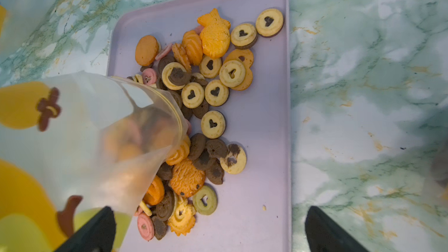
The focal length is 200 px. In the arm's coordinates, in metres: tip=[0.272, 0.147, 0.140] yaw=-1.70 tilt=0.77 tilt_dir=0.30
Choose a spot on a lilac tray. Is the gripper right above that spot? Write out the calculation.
Lilac tray: pixel (235, 249)
Spot straight below the gripper: (250, 183)
Error right in the image ≈ -0.018 m
Error up in the image ≈ -0.063 m
Image right, in the arm's axes = (cos(yaw), sin(yaw)) = (cos(-1.70), sin(-1.70)) = (-0.129, -0.992)
Image up, in the arm's axes = (-sin(yaw), cos(yaw)) = (0.992, -0.129)
Move = error right × image right + error up × image up = -0.018 × (-0.129, -0.992) + (-0.063) × (0.992, -0.129) = (-0.060, 0.026) m
Goal = tip + move = (0.272, 0.147) + (-0.060, 0.026) = (0.212, 0.173) m
Length of the move = √((-0.060)² + 0.026²) = 0.065 m
Lined up (within 0.02 m)? 0.065 ≥ 0.02, so no
